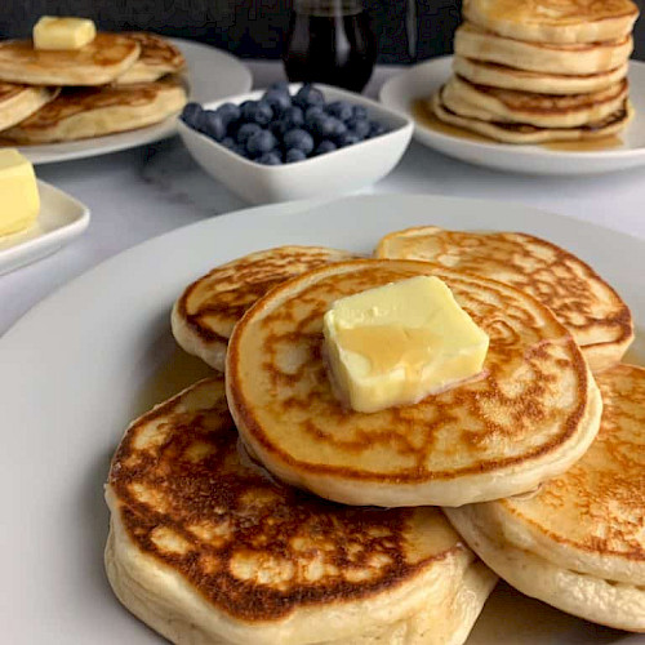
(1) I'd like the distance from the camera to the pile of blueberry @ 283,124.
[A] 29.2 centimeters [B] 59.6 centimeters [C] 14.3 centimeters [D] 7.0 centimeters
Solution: [B] 59.6 centimeters
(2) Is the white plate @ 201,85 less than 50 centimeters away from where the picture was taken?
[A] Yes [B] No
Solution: [B] No
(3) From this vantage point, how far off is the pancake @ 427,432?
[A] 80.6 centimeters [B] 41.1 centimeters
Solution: [B] 41.1 centimeters
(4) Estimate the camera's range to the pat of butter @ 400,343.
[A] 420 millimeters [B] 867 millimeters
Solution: [A] 420 millimeters
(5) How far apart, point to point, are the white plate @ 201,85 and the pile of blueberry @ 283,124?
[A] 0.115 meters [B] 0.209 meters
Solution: [A] 0.115 meters
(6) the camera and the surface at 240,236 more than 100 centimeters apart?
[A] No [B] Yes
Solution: [A] No
